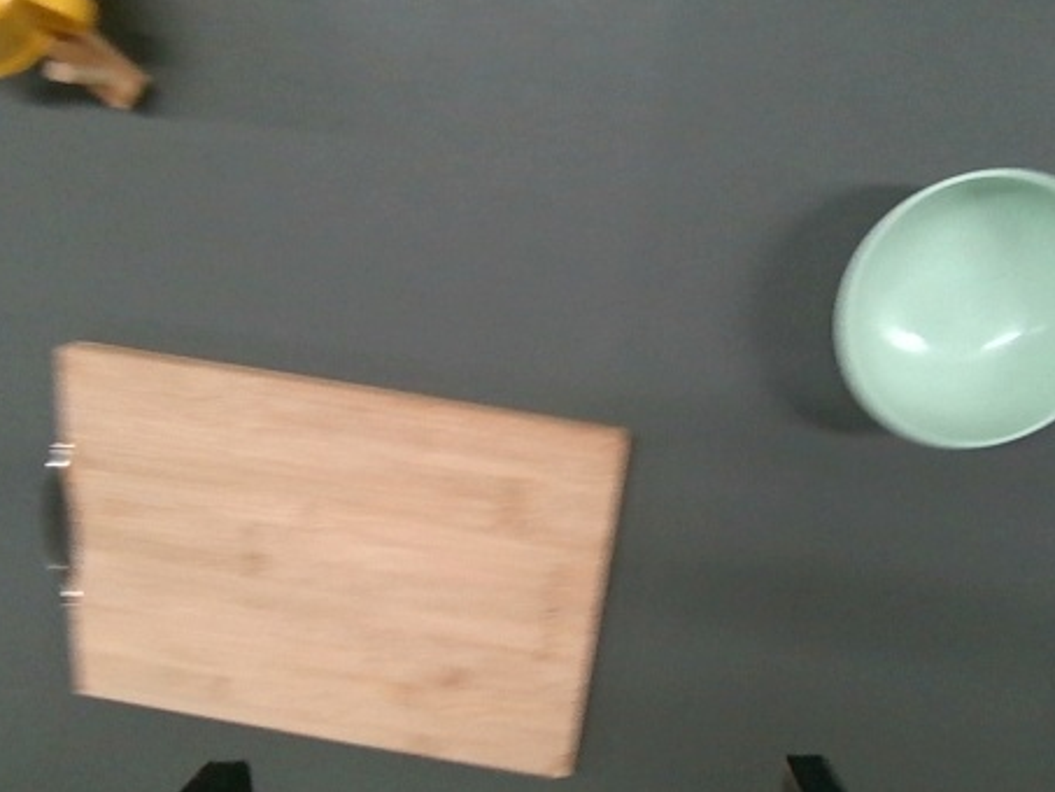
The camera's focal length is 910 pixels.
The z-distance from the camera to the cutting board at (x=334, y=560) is 21.6 in.
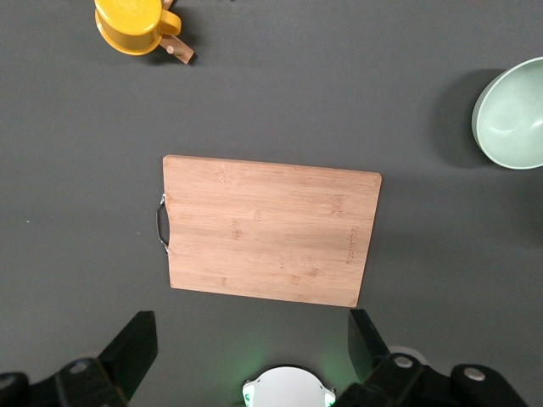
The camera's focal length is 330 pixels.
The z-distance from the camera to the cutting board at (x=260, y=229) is 20.8 in.
